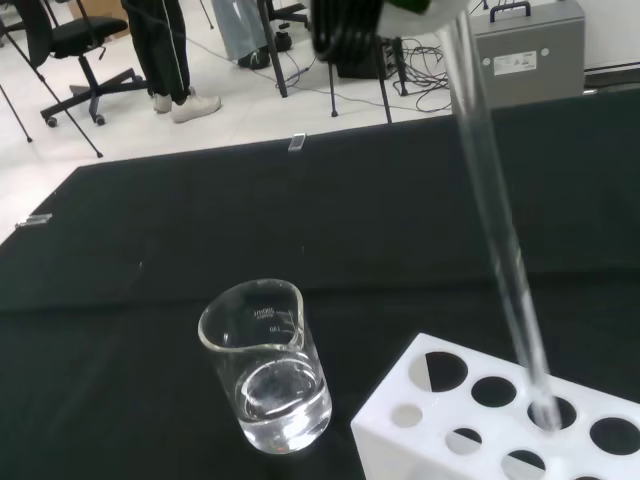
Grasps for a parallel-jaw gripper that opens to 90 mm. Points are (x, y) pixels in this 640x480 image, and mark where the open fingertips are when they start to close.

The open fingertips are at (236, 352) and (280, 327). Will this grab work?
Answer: No

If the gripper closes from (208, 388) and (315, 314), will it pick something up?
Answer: Yes

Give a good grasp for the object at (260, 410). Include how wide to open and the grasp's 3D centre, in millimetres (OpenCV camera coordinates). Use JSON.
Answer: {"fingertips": [[197, 374], [327, 322]], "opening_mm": 89, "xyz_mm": [-38, 69, 393]}

